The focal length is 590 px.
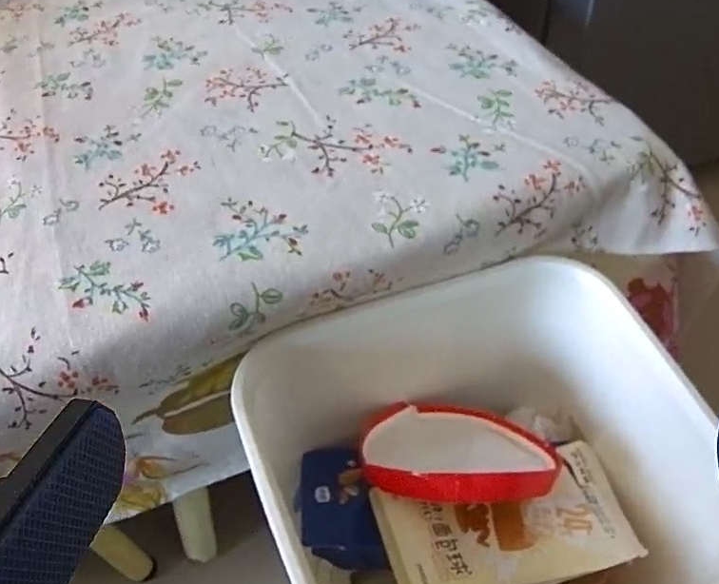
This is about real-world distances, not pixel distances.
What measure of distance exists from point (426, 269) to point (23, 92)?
1.013 feet

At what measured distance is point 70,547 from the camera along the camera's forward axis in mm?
92

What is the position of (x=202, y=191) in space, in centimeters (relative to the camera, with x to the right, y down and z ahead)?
(-8.6, -5.3, 36.0)

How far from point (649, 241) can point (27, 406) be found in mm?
369

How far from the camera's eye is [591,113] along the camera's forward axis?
409mm

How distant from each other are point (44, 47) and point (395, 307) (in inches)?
13.49

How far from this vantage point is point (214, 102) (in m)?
0.415

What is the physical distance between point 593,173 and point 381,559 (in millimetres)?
253

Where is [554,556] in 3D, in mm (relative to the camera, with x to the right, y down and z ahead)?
(105, 153, 354)

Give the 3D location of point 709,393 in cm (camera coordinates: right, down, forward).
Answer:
(33.7, 11.0, 59.9)

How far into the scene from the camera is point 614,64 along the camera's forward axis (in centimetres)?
62.7

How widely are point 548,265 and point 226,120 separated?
21.3cm

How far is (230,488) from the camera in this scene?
579 mm

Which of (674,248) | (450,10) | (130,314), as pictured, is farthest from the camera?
(450,10)

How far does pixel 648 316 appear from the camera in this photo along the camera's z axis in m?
0.438

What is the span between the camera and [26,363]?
0.284 metres

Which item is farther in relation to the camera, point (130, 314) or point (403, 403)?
point (403, 403)

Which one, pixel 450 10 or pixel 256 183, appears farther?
pixel 450 10

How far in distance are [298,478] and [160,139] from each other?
22.2cm

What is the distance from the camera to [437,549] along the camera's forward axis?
1.133ft

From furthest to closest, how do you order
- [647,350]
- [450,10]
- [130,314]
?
1. [450,10]
2. [647,350]
3. [130,314]

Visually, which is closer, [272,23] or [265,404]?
[265,404]

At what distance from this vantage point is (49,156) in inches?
14.88
